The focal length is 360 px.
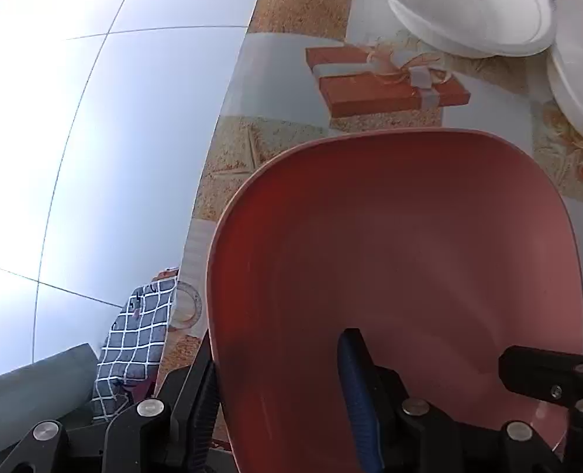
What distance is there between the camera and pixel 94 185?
0.78m

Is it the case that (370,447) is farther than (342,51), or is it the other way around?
(342,51)

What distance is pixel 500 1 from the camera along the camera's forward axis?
194 millimetres

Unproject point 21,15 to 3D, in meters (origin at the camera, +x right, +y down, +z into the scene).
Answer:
(-1.015, -0.861, 0.884)

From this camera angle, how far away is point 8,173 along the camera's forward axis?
799 mm

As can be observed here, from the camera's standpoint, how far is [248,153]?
0.632 ft

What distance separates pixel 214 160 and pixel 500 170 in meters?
0.14

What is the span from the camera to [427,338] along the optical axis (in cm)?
12.7

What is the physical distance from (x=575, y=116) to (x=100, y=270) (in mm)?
870

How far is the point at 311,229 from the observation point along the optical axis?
0.12m

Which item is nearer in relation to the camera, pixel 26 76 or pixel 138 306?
pixel 138 306

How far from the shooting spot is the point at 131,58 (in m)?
0.81

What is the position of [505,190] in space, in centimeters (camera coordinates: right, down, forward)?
(8.2, -1.8, 12.0)

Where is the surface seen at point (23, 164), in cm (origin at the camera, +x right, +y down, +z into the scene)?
(-75.2, -21.0, 79.9)

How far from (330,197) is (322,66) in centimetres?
11.5

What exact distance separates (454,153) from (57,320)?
0.93 meters

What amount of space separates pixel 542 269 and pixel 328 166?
9.7 cm

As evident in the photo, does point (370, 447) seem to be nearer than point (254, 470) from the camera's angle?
Yes

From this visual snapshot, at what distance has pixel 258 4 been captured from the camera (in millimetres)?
206

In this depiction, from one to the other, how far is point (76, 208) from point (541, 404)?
36.46 inches

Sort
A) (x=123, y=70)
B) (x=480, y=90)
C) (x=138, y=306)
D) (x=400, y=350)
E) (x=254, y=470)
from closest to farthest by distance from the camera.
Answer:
(x=254, y=470)
(x=400, y=350)
(x=480, y=90)
(x=138, y=306)
(x=123, y=70)

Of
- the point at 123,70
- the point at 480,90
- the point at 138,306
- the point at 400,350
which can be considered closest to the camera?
the point at 400,350

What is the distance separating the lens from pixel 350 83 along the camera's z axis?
195 mm
